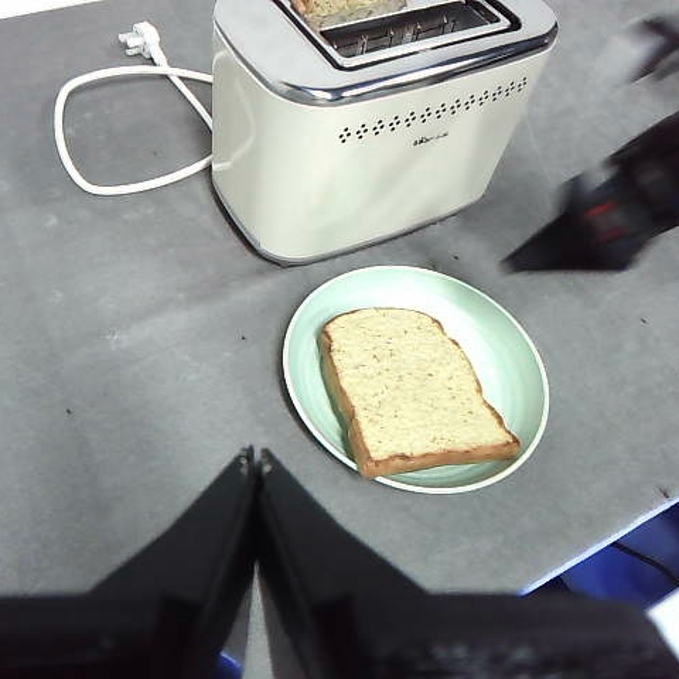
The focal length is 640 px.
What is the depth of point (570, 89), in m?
0.747
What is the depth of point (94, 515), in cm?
43.2
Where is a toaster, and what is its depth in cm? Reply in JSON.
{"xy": [357, 154], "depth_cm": 46.1}
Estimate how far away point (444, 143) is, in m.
0.494
